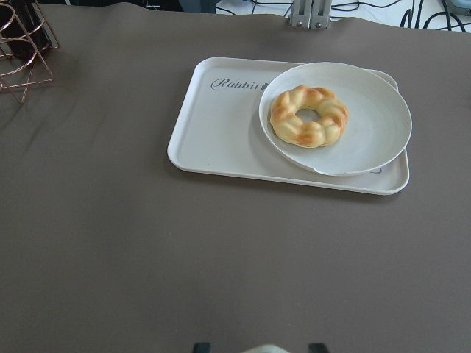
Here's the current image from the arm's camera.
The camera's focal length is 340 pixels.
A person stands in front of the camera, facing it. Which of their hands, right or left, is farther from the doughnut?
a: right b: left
a: right
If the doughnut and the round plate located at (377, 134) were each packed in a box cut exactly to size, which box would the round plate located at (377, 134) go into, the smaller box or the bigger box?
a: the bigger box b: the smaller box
a: the bigger box
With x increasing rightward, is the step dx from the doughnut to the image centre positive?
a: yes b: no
b: no
